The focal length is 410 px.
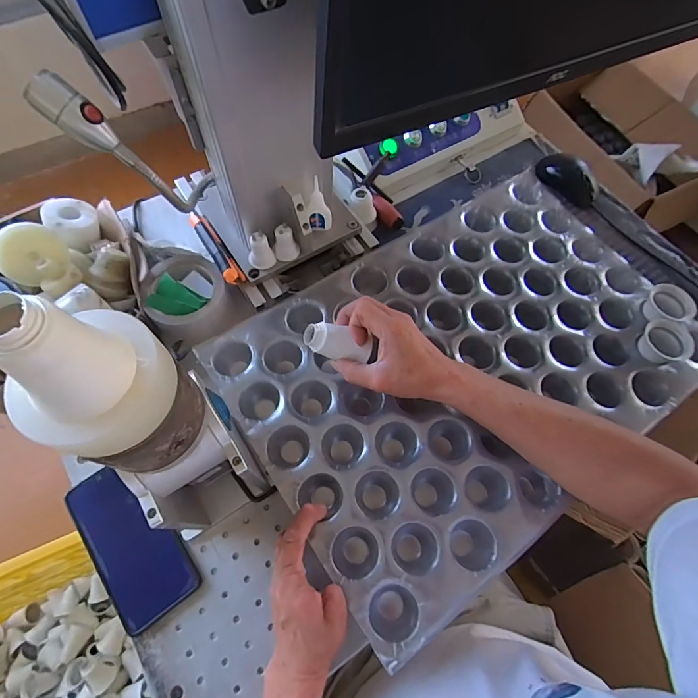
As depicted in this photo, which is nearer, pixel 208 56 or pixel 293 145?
pixel 208 56

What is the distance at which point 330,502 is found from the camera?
0.442m

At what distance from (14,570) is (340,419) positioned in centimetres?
79.8

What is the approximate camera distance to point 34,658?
0.956 meters

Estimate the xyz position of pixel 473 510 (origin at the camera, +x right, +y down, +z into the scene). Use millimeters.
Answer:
(127, 164, 415)

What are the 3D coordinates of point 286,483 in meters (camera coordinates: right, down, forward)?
(-0.063, 0.136, 0.412)

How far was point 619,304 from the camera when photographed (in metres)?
0.543

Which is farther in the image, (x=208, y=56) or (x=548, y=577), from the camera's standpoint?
(x=548, y=577)

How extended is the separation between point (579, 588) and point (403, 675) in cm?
35.4

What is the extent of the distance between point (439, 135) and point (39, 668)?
138.4cm

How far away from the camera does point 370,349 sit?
43.5cm

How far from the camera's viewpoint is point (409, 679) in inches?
15.64

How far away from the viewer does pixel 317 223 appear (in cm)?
52.8

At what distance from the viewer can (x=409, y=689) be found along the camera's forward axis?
1.256ft

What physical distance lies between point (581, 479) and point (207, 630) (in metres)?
0.393

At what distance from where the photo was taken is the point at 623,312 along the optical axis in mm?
541

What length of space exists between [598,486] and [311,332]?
1.033 feet

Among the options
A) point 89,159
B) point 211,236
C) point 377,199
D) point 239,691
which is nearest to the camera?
point 239,691

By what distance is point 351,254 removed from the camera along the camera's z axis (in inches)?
21.47

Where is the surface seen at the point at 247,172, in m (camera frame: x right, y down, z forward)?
(-0.108, -0.186, 0.430)

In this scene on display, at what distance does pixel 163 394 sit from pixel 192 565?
268mm

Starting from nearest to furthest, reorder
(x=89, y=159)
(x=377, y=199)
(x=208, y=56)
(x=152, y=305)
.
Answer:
(x=208, y=56) → (x=152, y=305) → (x=377, y=199) → (x=89, y=159)
